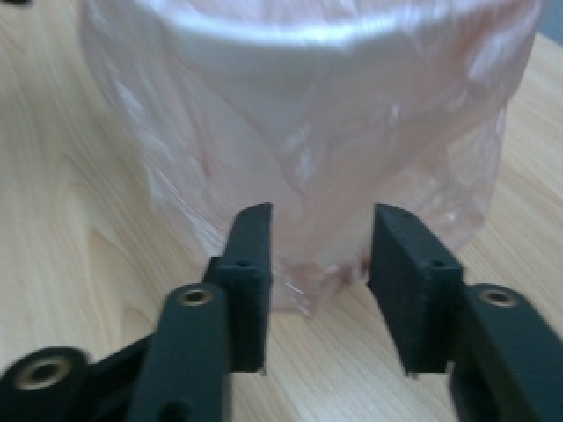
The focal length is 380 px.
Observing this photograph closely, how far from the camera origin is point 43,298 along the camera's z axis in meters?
0.203

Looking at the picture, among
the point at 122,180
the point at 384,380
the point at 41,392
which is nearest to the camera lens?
the point at 41,392

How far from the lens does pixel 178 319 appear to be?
0.206 feet

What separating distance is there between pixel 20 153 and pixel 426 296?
284 millimetres

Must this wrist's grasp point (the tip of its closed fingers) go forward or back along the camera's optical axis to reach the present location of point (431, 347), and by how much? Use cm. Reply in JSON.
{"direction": "back", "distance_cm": 3.6}

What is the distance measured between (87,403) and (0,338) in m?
0.178

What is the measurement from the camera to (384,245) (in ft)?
0.302

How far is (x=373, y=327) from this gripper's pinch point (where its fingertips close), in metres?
0.112

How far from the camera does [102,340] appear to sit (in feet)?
0.630

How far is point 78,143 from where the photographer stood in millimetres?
270

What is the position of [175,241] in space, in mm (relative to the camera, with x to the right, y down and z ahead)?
(-63, 18, 228)

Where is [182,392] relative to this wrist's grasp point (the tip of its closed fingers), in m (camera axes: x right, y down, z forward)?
(-0.024, 0.015, -0.064)

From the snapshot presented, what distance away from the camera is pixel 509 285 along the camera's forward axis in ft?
0.725

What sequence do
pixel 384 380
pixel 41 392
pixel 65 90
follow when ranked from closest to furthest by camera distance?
1. pixel 41 392
2. pixel 384 380
3. pixel 65 90

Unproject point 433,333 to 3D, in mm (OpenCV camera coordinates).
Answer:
(30, 24, 75)

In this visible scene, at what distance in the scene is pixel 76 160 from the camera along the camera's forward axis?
26.1 cm

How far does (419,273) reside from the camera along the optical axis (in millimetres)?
74

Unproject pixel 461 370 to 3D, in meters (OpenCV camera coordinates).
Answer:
(0.033, 0.029, 0.068)

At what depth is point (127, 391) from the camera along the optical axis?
0.200ft

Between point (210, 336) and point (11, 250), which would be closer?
point (210, 336)

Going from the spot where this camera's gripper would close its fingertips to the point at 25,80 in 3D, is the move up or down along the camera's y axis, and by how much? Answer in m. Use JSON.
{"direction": "up", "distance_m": 0.113}

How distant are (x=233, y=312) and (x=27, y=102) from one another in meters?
0.301

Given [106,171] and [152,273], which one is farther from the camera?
[106,171]

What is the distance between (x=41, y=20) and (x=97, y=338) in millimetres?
322

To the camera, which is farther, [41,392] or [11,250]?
[11,250]

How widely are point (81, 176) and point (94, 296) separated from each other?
0.291 ft

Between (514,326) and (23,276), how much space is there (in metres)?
0.234
